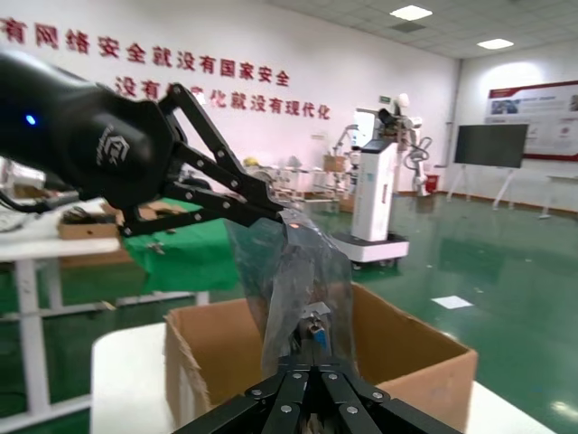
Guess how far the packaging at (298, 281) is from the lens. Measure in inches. Roughly 6.8 inches from the viewpoint.
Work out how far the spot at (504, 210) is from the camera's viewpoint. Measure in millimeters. It's about 6423 millimeters away.
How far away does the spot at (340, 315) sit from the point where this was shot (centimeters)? Approximately 17.9 centimeters.
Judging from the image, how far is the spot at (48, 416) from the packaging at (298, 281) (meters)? I get 1.675 meters.
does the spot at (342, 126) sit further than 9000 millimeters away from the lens no
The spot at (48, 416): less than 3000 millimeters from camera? yes
